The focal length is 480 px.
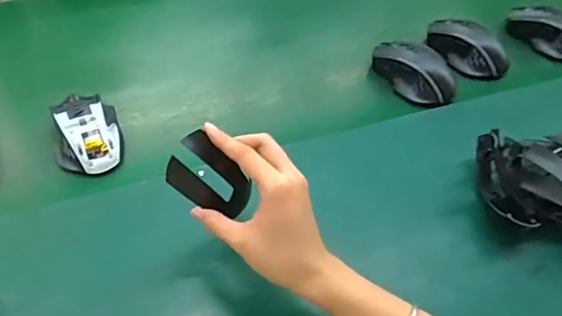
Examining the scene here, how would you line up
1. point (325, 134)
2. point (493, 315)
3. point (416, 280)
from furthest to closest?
point (325, 134) > point (416, 280) > point (493, 315)

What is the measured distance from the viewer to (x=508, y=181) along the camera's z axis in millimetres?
548

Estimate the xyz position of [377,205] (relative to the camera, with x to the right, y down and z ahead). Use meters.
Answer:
(0.129, 0.066, 0.665)

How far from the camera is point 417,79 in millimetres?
630

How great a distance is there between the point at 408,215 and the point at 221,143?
330 millimetres

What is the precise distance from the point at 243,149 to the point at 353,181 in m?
0.35

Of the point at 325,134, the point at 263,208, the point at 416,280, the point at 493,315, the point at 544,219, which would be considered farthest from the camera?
the point at 325,134

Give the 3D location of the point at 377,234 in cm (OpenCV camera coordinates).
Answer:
(12.8, 10.4, 65.7)

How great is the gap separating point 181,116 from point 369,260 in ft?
1.04

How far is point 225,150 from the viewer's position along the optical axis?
381 millimetres

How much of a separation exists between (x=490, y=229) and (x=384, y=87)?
224mm

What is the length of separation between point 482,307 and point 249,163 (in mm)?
347

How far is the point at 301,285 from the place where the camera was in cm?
36.7

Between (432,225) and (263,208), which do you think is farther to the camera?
(432,225)

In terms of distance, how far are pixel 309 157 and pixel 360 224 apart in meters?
0.13

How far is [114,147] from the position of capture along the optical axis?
20.28 inches

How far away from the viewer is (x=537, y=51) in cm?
74.2

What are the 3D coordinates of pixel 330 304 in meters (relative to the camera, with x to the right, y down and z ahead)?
(0.038, 0.113, 0.370)

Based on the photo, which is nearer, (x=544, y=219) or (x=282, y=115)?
(x=544, y=219)

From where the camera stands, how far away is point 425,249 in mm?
595

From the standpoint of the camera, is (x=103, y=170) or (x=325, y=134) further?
(x=325, y=134)

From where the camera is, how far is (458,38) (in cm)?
68.2

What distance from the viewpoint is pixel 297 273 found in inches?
14.37
